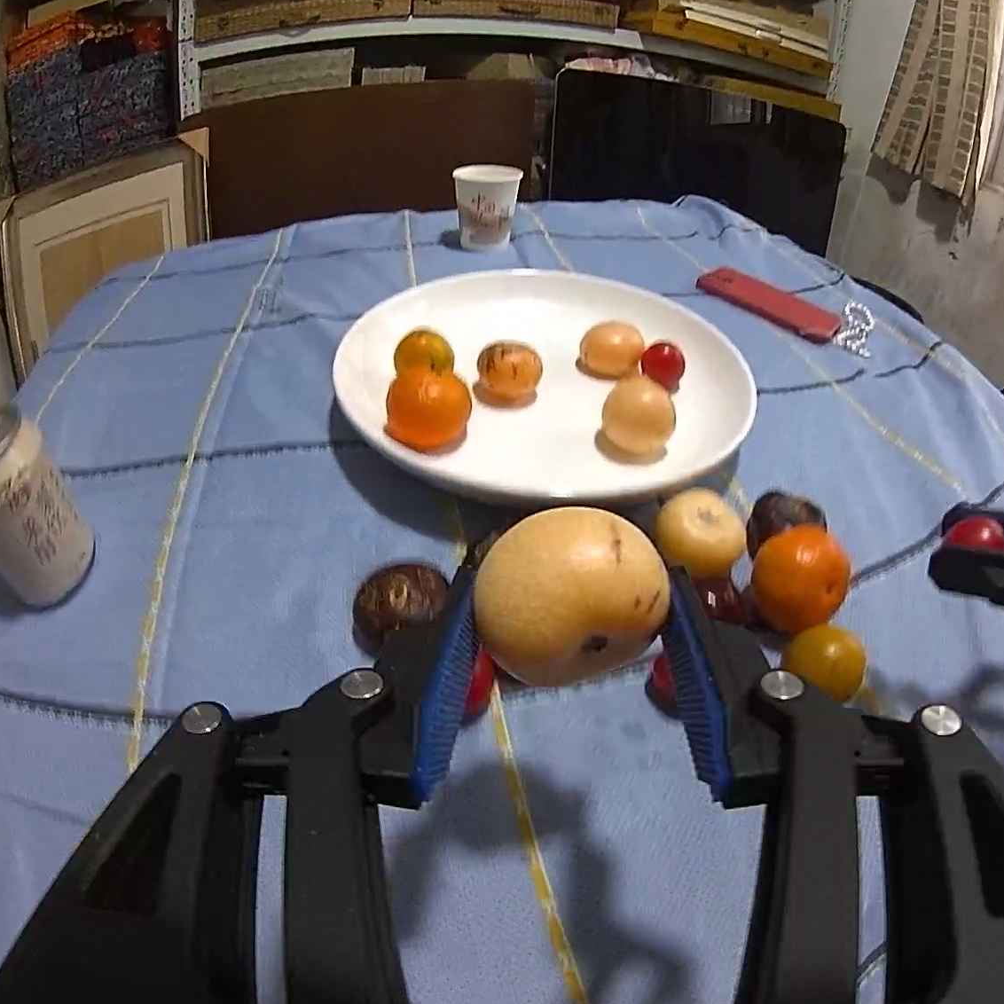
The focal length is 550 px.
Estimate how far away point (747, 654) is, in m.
0.086
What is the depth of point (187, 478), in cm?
25.9
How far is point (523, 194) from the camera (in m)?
1.320
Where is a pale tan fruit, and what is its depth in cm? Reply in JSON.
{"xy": [575, 585], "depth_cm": 9.7}
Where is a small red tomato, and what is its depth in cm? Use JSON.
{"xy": [978, 529], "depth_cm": 14.6}
